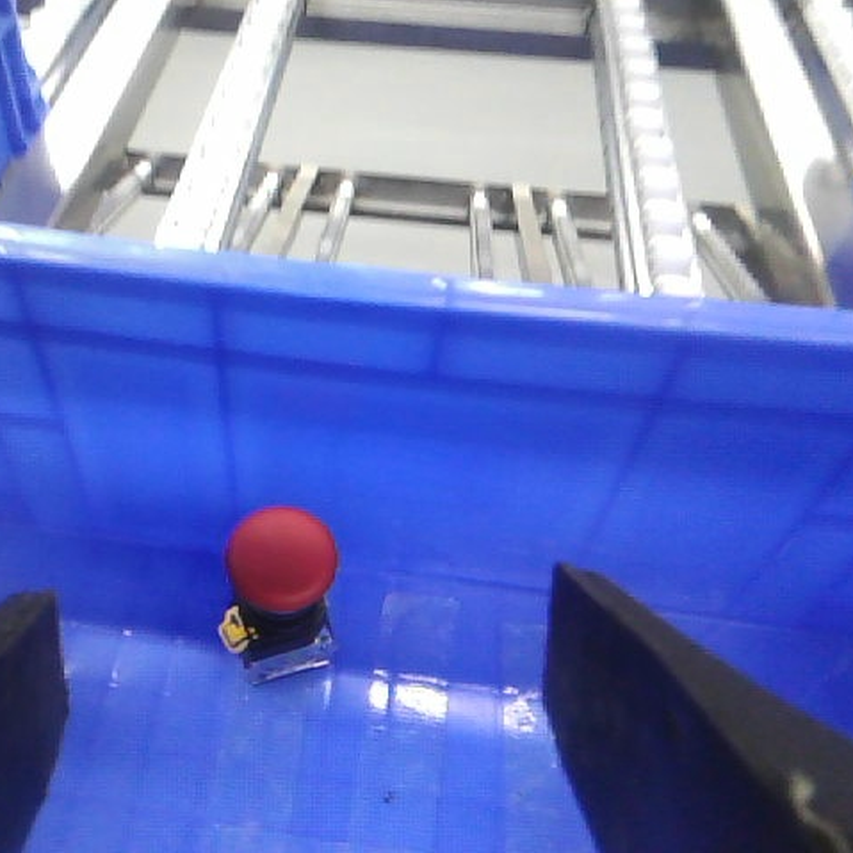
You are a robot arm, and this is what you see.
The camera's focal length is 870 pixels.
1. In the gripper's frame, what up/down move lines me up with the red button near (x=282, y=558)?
The TCP, moving up or down in the tool frame to center on the red button near (x=282, y=558), needs to go 3 inches down.
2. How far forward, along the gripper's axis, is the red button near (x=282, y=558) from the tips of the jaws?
The forward distance from the fingertips along the gripper's pointing direction to the red button near (x=282, y=558) is 6 inches.
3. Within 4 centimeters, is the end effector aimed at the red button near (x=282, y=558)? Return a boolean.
false
